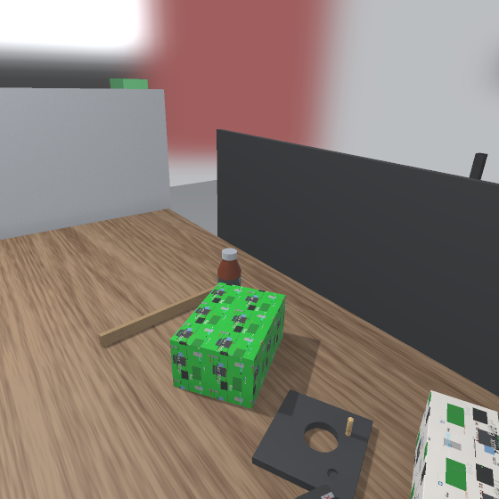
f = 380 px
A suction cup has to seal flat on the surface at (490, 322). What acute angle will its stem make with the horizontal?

0°

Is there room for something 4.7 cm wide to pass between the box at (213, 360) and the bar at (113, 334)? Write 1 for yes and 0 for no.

1

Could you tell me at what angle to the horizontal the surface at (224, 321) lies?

0°

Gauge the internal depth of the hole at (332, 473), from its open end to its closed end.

0.4 cm

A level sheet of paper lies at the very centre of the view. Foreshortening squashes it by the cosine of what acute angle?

66°

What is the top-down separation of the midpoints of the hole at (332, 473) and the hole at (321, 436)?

5.1 cm

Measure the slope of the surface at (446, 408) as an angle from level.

0°

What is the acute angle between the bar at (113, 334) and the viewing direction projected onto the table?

46°

